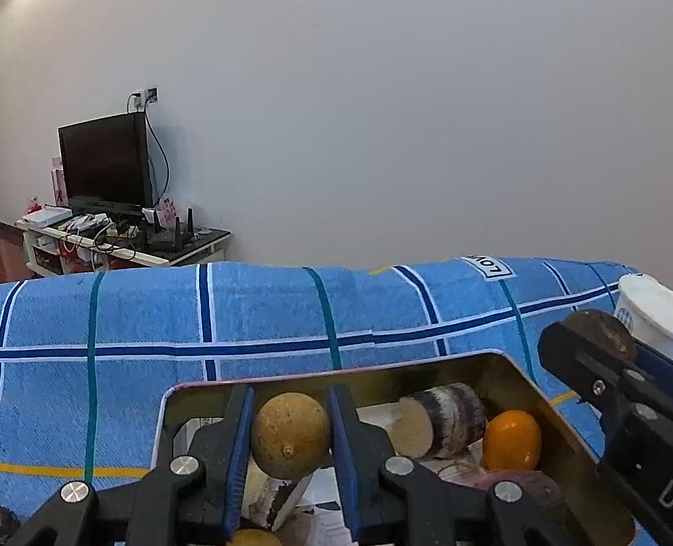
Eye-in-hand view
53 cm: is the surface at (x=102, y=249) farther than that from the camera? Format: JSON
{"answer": true}
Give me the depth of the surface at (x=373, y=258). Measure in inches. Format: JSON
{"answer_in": 50.4}
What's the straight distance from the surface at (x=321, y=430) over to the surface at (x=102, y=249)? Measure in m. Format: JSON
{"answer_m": 1.549}
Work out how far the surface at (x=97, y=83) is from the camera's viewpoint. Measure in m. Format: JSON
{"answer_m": 1.486}
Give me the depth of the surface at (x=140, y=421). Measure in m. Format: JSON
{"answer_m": 0.176}
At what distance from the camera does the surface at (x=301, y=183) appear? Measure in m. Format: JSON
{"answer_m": 1.284}
